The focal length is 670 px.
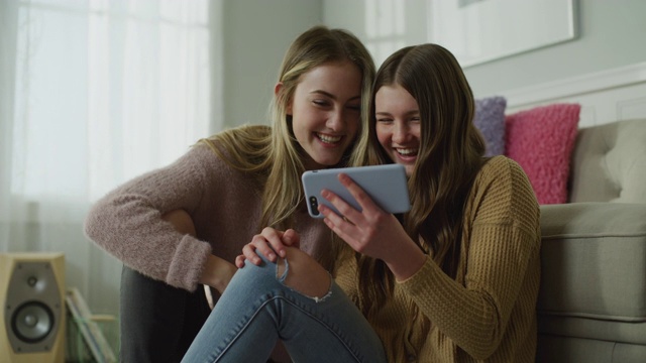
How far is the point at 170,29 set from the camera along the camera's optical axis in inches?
123

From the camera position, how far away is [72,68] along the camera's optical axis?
2838 mm

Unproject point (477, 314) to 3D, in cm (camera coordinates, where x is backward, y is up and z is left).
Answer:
(-96, -19, -22)

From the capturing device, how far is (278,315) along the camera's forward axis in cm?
105

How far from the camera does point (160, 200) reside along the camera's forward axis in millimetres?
1375

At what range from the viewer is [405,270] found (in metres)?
0.96

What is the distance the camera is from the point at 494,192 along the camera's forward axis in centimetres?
106

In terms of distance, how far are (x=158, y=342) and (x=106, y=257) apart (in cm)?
165

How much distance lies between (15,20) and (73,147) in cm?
56

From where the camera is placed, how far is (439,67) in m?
1.15

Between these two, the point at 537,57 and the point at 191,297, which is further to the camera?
the point at 537,57

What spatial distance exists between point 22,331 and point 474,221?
1870 millimetres

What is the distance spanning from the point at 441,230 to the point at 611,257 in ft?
0.87

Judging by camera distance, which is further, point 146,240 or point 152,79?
point 152,79

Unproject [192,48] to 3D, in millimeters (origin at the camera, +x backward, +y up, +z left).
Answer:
(-3186, 632, 623)

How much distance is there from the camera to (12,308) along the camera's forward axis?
234 centimetres

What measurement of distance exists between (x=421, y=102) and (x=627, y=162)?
867 mm

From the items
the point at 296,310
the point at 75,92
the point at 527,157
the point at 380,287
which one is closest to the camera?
the point at 296,310

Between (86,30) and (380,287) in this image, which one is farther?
(86,30)

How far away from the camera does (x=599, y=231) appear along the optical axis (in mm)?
1060

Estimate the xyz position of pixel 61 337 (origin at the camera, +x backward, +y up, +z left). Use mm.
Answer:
(-2387, -556, 935)

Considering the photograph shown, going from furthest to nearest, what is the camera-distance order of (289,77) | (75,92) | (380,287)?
(75,92), (289,77), (380,287)

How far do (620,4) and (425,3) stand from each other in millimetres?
955
